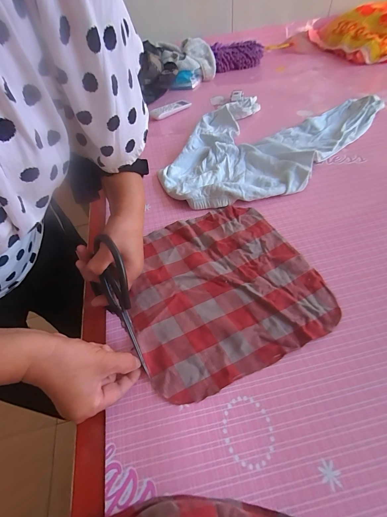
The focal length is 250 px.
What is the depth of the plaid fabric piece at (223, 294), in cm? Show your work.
Endpoints: (149, 378), (327, 286)
Actual span ≈ 30.9 cm
Span in pixels = √((327 − 149)² + (378 − 286)²) = 200 px
Depth = focal length × actual span ÷ span in pixels = 250 × 30.9 ÷ 200 = 38.6 cm
